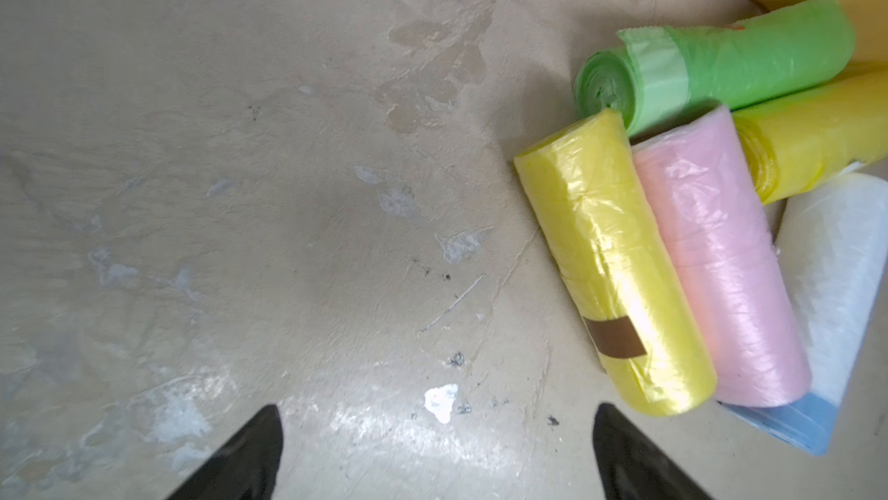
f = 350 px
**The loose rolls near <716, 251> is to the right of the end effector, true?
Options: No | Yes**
Yes

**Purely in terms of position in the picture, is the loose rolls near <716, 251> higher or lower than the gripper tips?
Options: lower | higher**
higher

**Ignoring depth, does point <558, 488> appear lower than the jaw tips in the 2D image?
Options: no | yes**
yes

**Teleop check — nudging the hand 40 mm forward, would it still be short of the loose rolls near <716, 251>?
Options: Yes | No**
Yes

